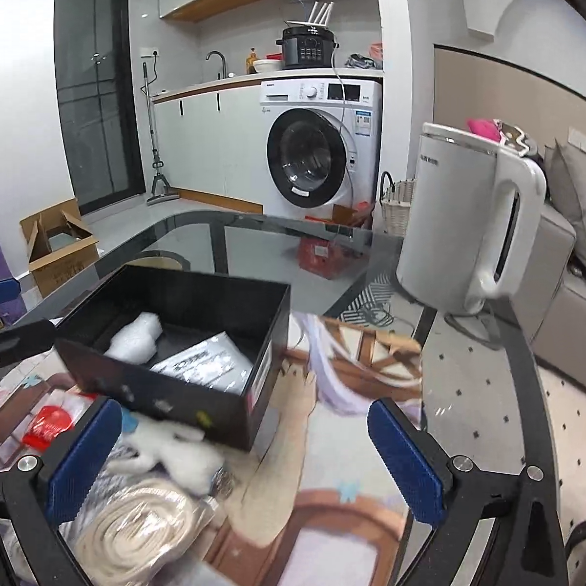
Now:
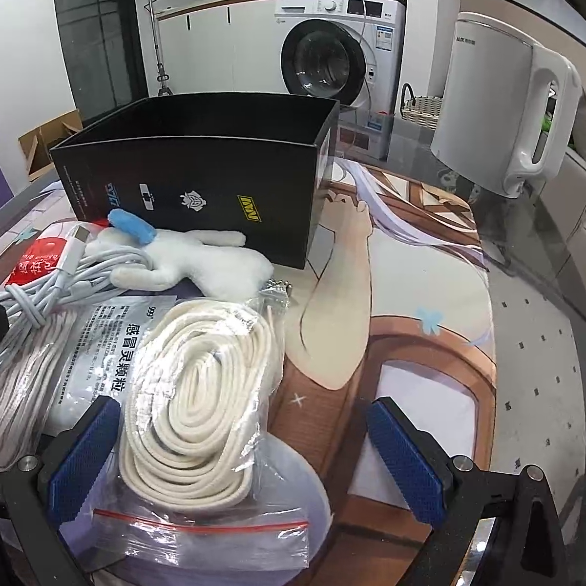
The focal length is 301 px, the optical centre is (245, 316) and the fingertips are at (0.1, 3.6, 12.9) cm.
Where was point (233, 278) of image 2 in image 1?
[192, 471]
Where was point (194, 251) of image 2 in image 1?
[164, 445]
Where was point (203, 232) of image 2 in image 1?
[174, 424]
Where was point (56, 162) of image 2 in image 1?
[56, 348]
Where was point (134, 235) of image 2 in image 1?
[120, 426]
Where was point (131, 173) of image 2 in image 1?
[114, 376]
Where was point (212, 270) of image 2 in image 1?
[177, 462]
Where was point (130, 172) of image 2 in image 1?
[114, 375]
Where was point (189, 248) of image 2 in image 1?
[162, 441]
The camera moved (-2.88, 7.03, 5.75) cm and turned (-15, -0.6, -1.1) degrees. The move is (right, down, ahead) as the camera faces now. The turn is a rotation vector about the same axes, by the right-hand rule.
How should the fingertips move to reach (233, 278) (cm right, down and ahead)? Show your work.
In image 1: (192, 471)
Lens distortion: too large to triangulate
Estimated depth ≈ 13.9 cm
Right of the camera = (x - centre x) * depth / focal length = (233 - 245) * 13.9 / 301 = -0.6 cm
Down from the camera = (y - centre y) * depth / focal length = (278 - 316) * 13.9 / 301 = -1.8 cm
Offset = (right, down, depth) - fingertips = (-0.6, -1.8, 13.9) - (0.1, 3.6, 12.9) = (-0.7, -5.4, 1.0) cm
Between the fingers? no
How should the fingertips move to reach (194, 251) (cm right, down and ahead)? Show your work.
In image 1: (164, 445)
Lens distortion: too large to triangulate
Estimated depth ≈ 15.2 cm
Right of the camera ≈ -2.7 cm
Down from the camera ≈ -3.4 cm
Offset = (right, down, depth) - fingertips = (-2.7, -3.4, 15.2) - (0.1, 3.6, 12.9) = (-2.8, -7.0, 2.3) cm
Between the fingers? no
